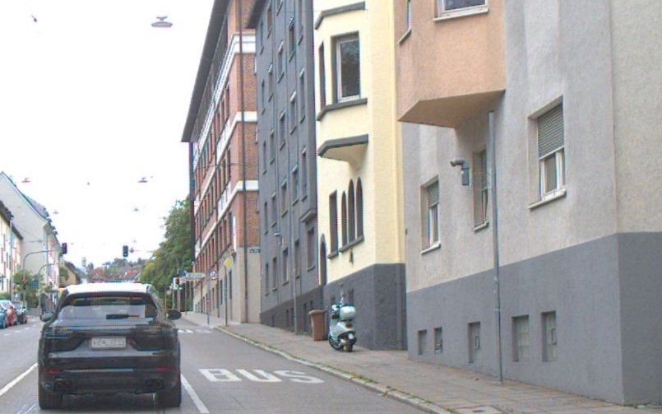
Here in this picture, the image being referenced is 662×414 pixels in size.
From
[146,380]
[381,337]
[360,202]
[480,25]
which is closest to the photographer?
[146,380]

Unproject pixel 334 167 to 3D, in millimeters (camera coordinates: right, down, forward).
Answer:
(93, -1129, 40993)

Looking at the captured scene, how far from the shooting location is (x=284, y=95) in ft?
176

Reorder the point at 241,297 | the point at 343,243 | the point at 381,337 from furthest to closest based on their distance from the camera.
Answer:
the point at 241,297 → the point at 343,243 → the point at 381,337

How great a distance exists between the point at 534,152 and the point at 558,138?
82 cm

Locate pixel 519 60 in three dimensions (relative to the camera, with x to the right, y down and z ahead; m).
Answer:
(2.98, -2.21, 21.93)

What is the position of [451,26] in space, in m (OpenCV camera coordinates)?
(2.00, -2.87, 22.98)

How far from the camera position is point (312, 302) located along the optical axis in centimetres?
4576

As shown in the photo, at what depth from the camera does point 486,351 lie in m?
23.8

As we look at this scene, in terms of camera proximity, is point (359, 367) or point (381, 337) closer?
point (359, 367)

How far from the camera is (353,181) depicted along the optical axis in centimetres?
3825

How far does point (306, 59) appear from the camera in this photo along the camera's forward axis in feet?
150

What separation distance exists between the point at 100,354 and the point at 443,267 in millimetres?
11364

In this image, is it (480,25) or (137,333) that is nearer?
(137,333)

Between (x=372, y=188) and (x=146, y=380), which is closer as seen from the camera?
(x=146, y=380)

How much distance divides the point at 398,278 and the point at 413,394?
13.9 meters

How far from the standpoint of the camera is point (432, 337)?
2784cm

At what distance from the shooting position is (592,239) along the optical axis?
1858 centimetres

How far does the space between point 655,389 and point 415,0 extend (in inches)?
343

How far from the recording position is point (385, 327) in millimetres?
34191

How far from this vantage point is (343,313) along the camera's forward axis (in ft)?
112

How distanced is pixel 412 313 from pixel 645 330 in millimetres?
12577

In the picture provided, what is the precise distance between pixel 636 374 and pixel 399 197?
1745 cm
